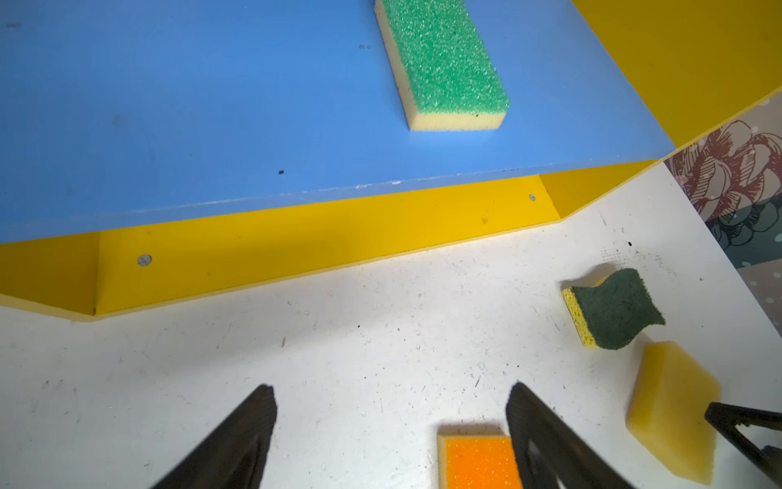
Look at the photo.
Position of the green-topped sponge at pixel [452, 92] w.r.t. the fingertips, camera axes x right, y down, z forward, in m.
(0.040, -0.135, 0.077)
